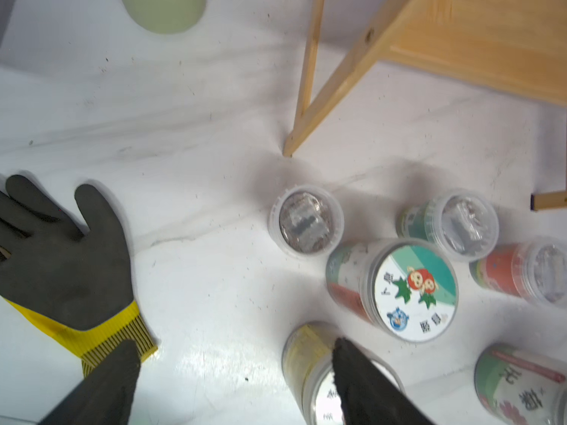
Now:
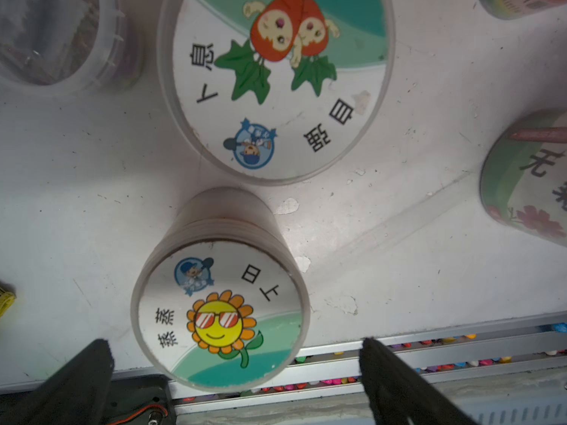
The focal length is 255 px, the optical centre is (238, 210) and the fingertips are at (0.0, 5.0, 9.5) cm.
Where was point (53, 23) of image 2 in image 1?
[309, 229]
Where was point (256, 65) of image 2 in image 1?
[407, 288]
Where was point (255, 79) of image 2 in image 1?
[405, 293]
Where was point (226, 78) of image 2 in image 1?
[394, 288]
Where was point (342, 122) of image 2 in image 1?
[436, 323]
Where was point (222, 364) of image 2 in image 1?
out of view
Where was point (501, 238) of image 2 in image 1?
[487, 423]
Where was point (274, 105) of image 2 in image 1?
[410, 306]
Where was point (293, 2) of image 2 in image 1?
[424, 272]
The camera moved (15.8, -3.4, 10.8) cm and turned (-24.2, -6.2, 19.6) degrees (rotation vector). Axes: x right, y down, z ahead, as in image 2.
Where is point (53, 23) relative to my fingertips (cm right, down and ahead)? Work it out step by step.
In image 1: (309, 229)
Lens distortion: small
Without the rotation = (309, 229) rotated by (24.2, 6.2, -19.6) degrees = (330, 84)
Shift in x = 330 − 53 = 277 px
Pixels from centre = 330 − 238 = 92 px
Depth = (focal length × move right − pixels from centre × move ahead) / shift = (255 × 15.8 − 92 × 10.8) / 277 = (4029 − 993.6) / 277 = 3035.4 / 277 = 11.0 cm
Right of the camera ≈ -8.0 cm
Down from the camera ≈ -7.6 cm
Offset = (right, down, depth) − fingertips = (-8.0, -7.6, 11.0) − (0.0, 5.0, 9.5) = (-8.0, -12.6, 1.5) cm
Is that point where the fingertips would close? no
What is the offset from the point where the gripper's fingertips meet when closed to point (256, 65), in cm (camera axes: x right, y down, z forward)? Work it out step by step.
In image 1: (407, 288)
Lens distortion: small
Without the rotation = (407, 288) rotated by (24.2, 6.2, -19.6) degrees = (451, 110)
Shift in x = 451 − 256 = 195 px
Pixels from centre = 451 − 238 = 213 px
Depth = (focal length × move right − pixels from centre × move ahead) / shift = (255 × 15.8 − 213 × 10.8) / 195 = (4029 − 2300.4) / 195 = 1728.6 / 195 = 8.9 cm
Right of the camera ≈ 0.6 cm
Down from the camera ≈ -4.7 cm
Offset = (right, down, depth) − fingertips = (0.6, -4.7, 8.9) − (0.0, 5.0, 9.5) = (0.6, -9.7, -0.6) cm
Is that point where the fingertips would close? no
